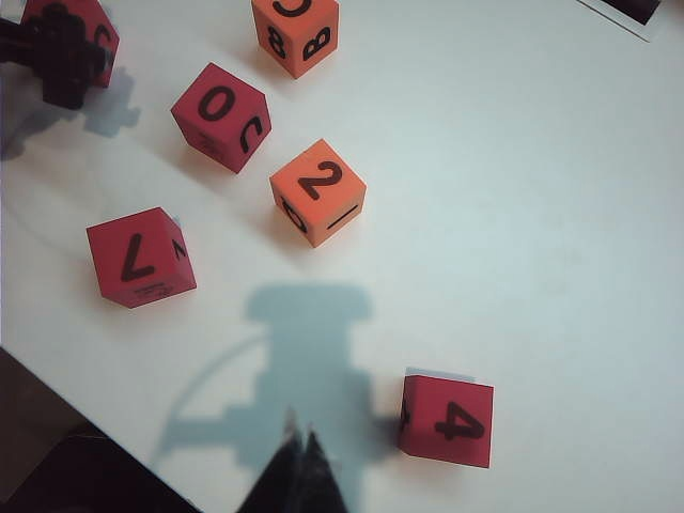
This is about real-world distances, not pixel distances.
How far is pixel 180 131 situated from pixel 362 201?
16.9 centimetres

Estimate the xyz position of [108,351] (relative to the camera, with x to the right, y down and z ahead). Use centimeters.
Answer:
(-17.7, 7.1, 36.0)

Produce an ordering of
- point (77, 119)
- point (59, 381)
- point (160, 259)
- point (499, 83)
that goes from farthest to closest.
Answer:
point (499, 83), point (77, 119), point (59, 381), point (160, 259)

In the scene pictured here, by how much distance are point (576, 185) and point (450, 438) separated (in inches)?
9.60

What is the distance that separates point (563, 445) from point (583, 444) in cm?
1.4

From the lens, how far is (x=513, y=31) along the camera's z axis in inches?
18.00

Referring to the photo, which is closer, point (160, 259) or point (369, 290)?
point (160, 259)

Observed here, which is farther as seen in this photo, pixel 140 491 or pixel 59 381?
pixel 140 491

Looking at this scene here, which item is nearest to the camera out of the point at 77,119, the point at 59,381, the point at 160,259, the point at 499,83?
the point at 160,259

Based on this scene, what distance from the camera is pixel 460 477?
34.9 centimetres

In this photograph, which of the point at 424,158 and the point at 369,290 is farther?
the point at 424,158

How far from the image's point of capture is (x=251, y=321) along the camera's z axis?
371 mm

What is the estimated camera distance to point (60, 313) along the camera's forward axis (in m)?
0.365

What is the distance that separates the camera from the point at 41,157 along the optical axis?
15.69 inches

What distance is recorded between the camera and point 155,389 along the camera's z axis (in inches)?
13.94

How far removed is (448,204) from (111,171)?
278 millimetres

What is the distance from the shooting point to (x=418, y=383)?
317mm

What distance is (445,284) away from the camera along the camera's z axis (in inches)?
15.23

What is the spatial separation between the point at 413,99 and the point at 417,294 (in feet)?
0.576

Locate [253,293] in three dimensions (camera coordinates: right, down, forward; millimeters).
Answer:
(-73, 30, 377)

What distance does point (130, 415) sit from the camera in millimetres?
349

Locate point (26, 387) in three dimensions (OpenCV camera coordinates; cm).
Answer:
(-70.3, 29.0, 106.4)

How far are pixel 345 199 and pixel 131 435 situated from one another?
22.5 centimetres
